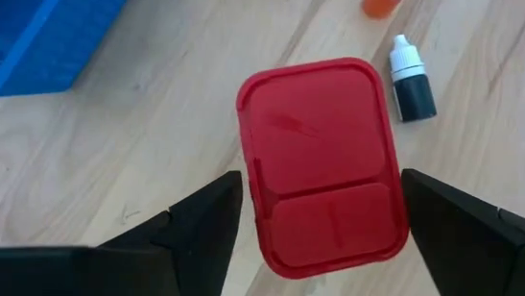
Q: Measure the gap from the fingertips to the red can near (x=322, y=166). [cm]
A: The Euclidean distance from the gripper fingertips to the red can near (x=322, y=166) is 1.6 centimetres.
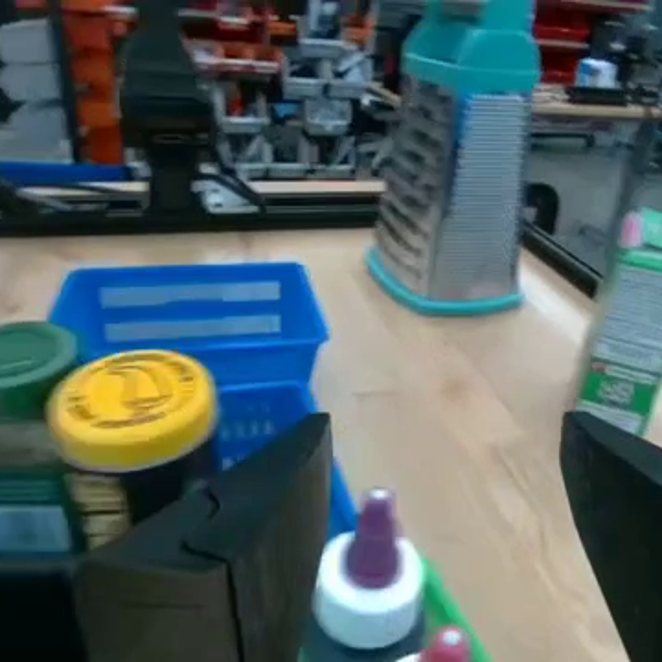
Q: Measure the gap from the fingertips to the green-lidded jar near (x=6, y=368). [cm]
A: The Euclidean distance from the gripper fingertips to the green-lidded jar near (x=6, y=368) is 16.4 centimetres.
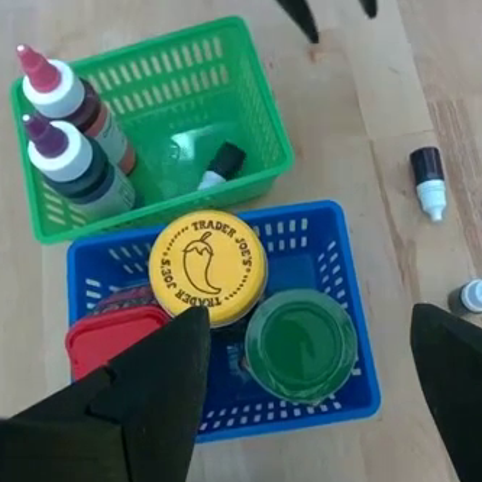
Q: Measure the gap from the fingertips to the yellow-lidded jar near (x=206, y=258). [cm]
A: The Euclidean distance from the gripper fingertips to the yellow-lidded jar near (x=206, y=258) is 9.3 centimetres.
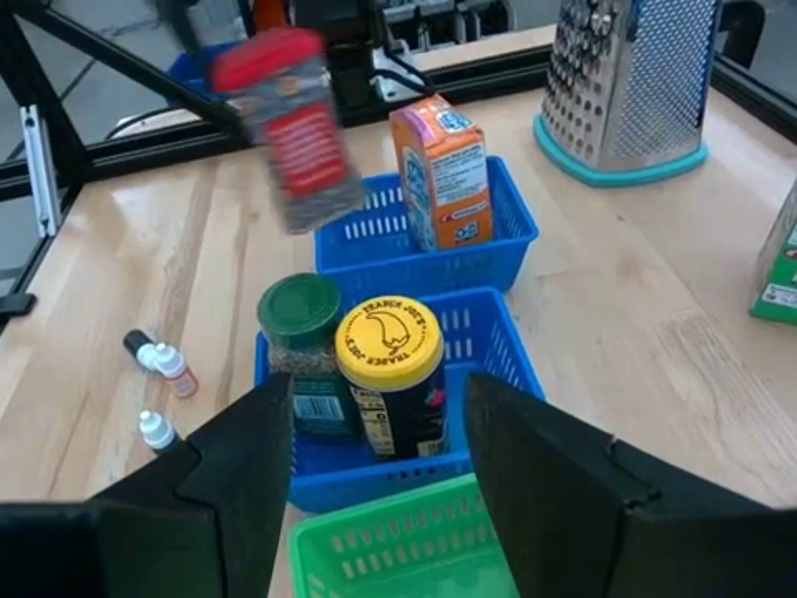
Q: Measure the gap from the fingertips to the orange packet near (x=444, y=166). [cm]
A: The Euclidean distance from the gripper fingertips to the orange packet near (x=444, y=166) is 26.0 centimetres.
